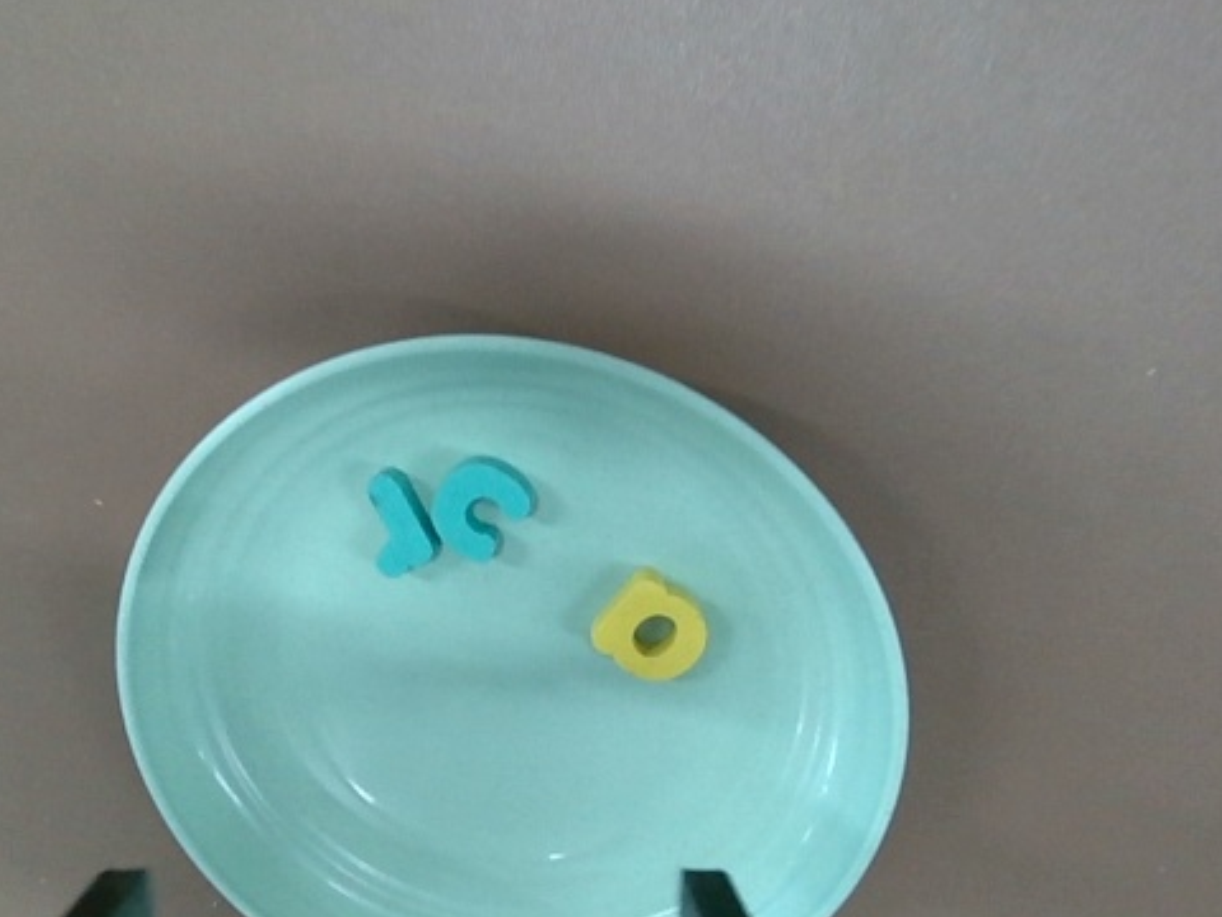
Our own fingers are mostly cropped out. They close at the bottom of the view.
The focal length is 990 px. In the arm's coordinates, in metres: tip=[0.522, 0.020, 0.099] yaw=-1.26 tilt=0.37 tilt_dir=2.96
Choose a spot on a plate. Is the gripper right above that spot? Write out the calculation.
Plate: pixel (434, 793)
Spot straight below the gripper: (508, 608)
Error right in the picture ≈ -0.021 m
Error up in the picture ≈ -0.059 m
Picture right, in the arm's axes = (cos(yaw), sin(yaw)) = (cos(-1.26), sin(-1.26)) = (0.306, -0.952)
Picture up, in the arm's axes = (-sin(yaw), cos(yaw)) = (0.952, 0.306)
Move = error right × picture right + error up × picture up = -0.021 × (0.306, -0.952) + (-0.059) × (0.952, 0.306) = (-0.063, 0.002) m
New position = tip + move = (0.522, 0.020) + (-0.063, 0.002) = (0.459, 0.022) m
Distance to move = √((-0.063)² + 0.002²) = 0.063 m
Lined up (within 0.02 m)? 0.063 ≥ 0.02, so no
